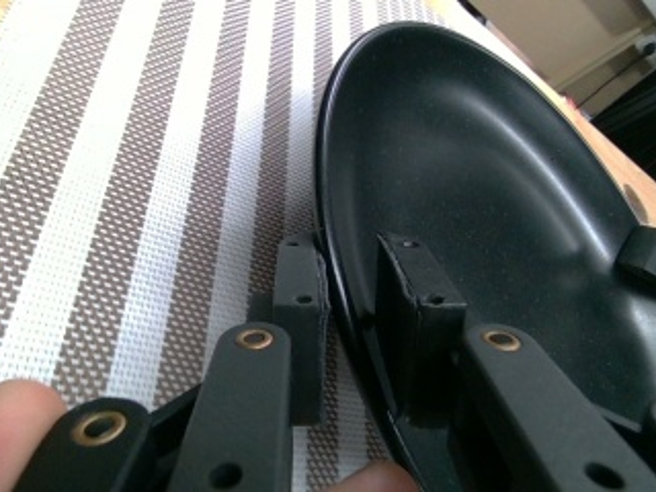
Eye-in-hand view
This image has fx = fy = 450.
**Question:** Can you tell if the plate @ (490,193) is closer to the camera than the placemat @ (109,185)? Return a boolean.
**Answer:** False

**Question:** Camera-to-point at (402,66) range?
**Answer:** 19.4 cm.

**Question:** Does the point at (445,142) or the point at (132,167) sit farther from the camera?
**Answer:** The point at (445,142).

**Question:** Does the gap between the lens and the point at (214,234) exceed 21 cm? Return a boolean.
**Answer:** False

